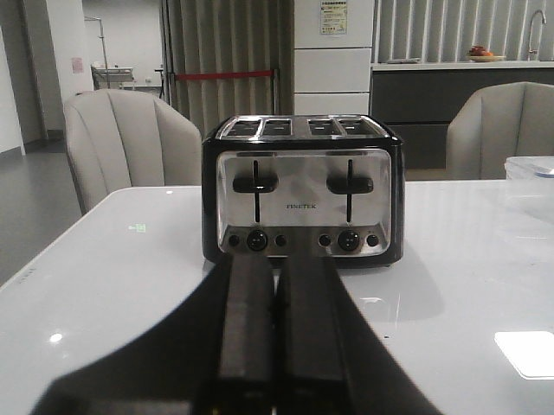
[INFO] the spot at pixel [128, 149] camera distance: 154 centimeters
[INFO] foreground pick, the spot at pixel [143, 181] vs the spot at pixel [427, 264]: the spot at pixel [427, 264]
[INFO] the spot at pixel [106, 261] depth estimate: 60 centimeters
[INFO] the spot at pixel [137, 142] distance to camera: 157 centimeters
[INFO] measured depth of the spot at pixel [440, 331]: 43 centimeters
